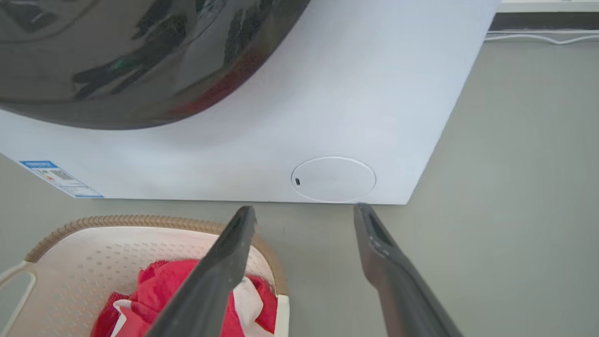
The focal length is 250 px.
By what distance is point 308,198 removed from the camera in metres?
0.35

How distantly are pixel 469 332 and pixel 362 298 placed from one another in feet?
0.40

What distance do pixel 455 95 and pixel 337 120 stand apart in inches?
3.60

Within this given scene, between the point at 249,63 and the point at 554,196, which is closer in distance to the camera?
the point at 249,63

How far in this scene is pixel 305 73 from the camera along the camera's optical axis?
0.578 feet

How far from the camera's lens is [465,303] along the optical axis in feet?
0.94

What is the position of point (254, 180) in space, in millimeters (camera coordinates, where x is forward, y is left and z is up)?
(326, 59, -16)

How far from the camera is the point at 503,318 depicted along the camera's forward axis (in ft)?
0.89

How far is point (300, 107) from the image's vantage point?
0.677 feet

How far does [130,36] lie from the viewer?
0.439 feet

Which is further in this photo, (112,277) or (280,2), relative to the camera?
(112,277)

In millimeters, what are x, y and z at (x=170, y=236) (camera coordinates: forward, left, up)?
(270, 142, -75)

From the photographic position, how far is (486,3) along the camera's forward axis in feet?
0.43

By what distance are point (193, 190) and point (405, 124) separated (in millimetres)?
303

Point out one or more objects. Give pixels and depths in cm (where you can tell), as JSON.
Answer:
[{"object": "dark round door", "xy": [130, 49], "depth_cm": 13.9}, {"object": "basket", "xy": [130, 221], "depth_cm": 25.5}, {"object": "white cable", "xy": [559, 43]}]

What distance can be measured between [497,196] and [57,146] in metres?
0.59

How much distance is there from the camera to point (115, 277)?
1.089 feet

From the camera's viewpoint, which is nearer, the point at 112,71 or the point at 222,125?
the point at 112,71
